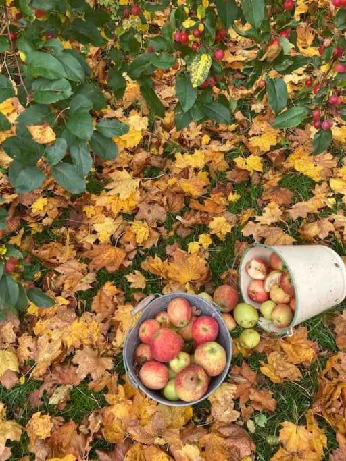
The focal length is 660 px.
Input: From where this photo was taken, how far away is the bucket rim at column 143, row 387 (m)? No need to be exact.
Output: Roughly 1.6 metres
Input: Can I get the width of the bucket rim at column 143, row 387 (m)? No need to be exact.
Output: Roughly 0.3 metres
Input: In this image, is the green leaf at column 44, row 65 narrower than 0.053 metres? True or false?
Output: True
Input: distance the maple leaf at column 105, row 257 and the green leaf at column 44, row 65
In m, please. No need to be exact.
Output: Roughly 0.8 metres
Input: More than 0.2 metres wide: is that true of the apple at column 211, row 358? True or false?
Output: False
Input: Any idea how far the grey bucket at column 149, row 313 is from the apple at column 211, row 358 (m)? No need to be exact.
Output: Roughly 0.2 metres
